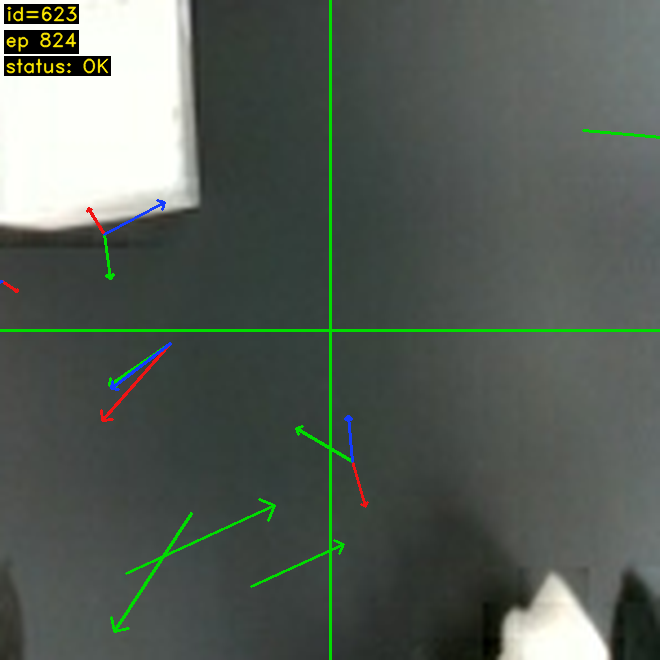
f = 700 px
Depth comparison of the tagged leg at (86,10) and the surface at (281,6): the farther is the surface at (281,6).
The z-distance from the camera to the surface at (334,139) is 0.141 m.
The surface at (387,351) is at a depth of 0.143 m.
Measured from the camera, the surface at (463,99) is 0.143 m away.
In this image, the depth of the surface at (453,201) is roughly 0.144 m.
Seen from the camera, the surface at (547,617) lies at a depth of 0.133 m.
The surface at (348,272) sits 0.142 m from the camera.
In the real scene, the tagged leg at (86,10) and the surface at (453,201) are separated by 0.075 m, point to point.
